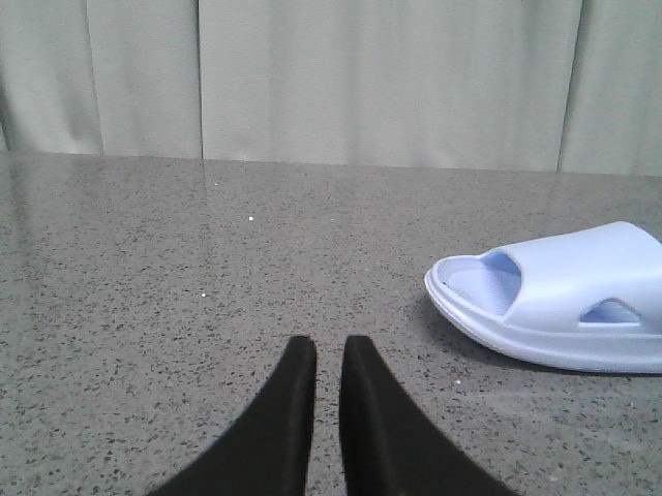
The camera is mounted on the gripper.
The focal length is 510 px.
Relative to the camera, the surface at 326,415 sits at a depth of 0.231 m.
Of the surface at 162,148 and the surface at 565,324, the one sitting further away is the surface at 162,148.
Along the camera's viewing axis, the surface at 434,128 is 0.615 m out.
The straight-line distance between the surface at 326,415 and the surface at 565,324 is 0.128 m.
The camera sees the surface at 344,378 at a depth of 0.102 m.
The surface at 606,126 lies at roughly 0.609 m from the camera.
The distance between the lens and the surface at 409,26 is 0.570 m.
